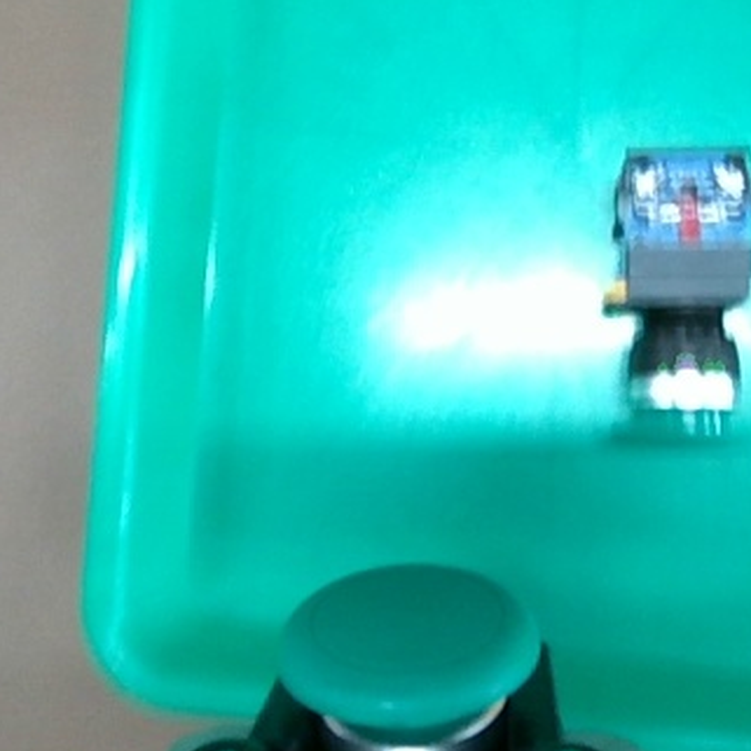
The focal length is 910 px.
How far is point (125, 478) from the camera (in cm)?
25.1
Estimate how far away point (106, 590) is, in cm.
24.9
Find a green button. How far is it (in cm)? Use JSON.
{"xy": [410, 646], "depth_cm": 13.3}
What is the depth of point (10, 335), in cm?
27.8
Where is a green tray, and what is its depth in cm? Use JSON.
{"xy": [415, 15], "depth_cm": 26.9}
